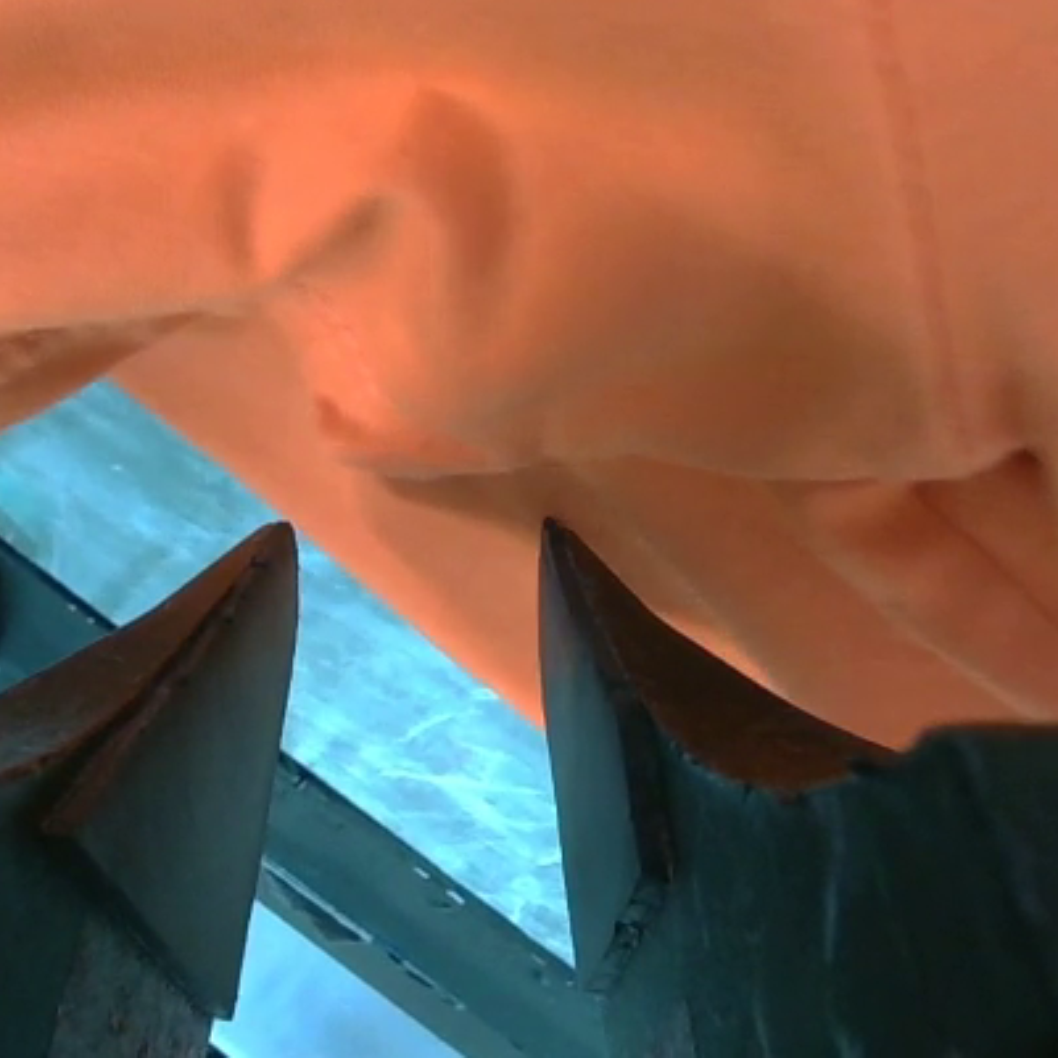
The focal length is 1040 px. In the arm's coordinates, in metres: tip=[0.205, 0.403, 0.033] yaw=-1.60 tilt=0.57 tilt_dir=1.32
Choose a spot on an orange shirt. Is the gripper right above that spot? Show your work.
Orange shirt: at (642, 109)
Going straight down, the gripper lands at: (439, 518)
Gap right in the picture ≈ 0.029 m
Gap up in the picture ≈ 0.079 m
Picture right, in the arm's axes = (cos(yaw), sin(yaw)) = (cos(-1.60), sin(-1.60)) = (-0.029, -1.000)
Picture up, in the arm's axes = (-sin(yaw), cos(yaw)) = (1.000, -0.029)
Move = gap right × picture right + gap up × picture up = 0.029 × (-0.029, -1.000) + 0.079 × (1.000, -0.029) = (0.078, -0.031) m
Goal = tip + move = (0.205, 0.403) + (0.078, -0.031) = (0.283, 0.372) m
Distance to move = √(0.078² + (-0.031)²) = 0.084 m
Lined up (within 0.02 m)? 0.084 ≥ 0.02, so no
